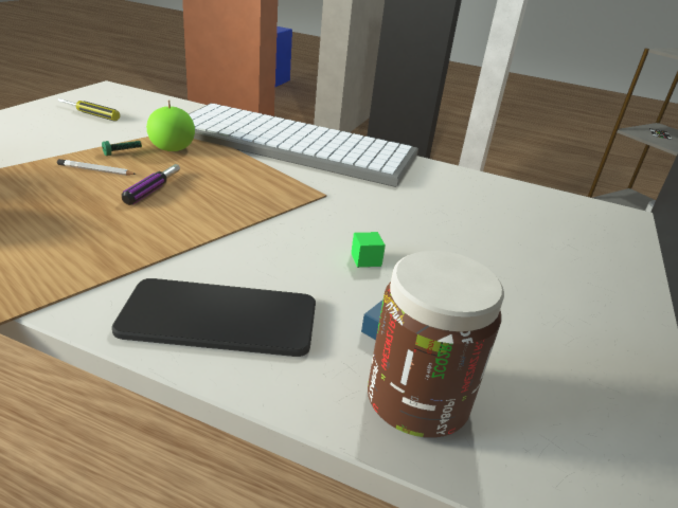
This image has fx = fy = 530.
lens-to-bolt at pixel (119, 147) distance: 28 inches
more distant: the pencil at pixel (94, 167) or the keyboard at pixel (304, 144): The keyboard
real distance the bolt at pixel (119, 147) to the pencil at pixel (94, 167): 2 inches
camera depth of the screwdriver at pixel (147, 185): 24 inches
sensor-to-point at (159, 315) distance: 17 inches
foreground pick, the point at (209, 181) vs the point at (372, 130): The point at (209, 181)
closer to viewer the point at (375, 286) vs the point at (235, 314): The point at (235, 314)
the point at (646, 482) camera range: 14 inches
